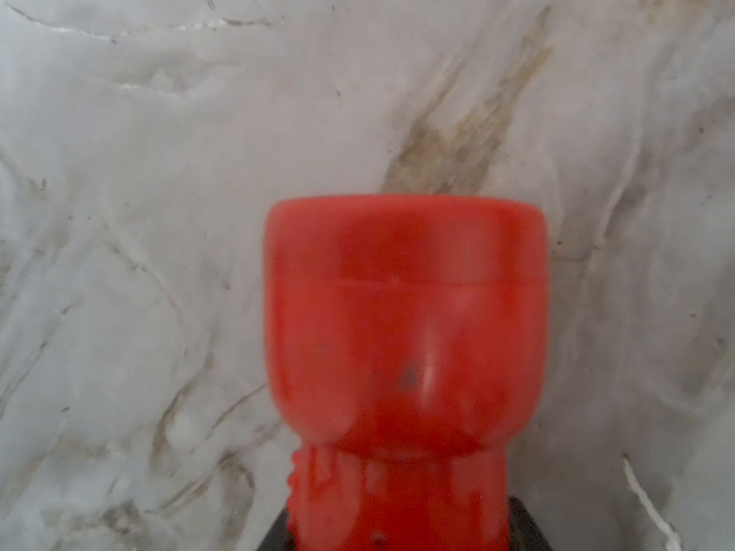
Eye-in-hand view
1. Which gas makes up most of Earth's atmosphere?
Nitrogen makes up most of Earth's atmosphere.
2. Need to know if the point @ <403, 330> is further from the camera than point <258, 528>.
no
3. 9.9 cm — is point <138, 148> closer than that to the camera?
no
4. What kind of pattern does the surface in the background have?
A veined, marble-like pattern
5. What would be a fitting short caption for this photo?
Red object against a marbled surface
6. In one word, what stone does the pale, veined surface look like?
Marble
7. Looking at this photo, what's the depth of point <550, 383>?
9.4 cm
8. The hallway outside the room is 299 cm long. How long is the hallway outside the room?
The hallway is 299 cm long.
9. From this vantage point, how far off is point <411, 90>?
10.3 cm
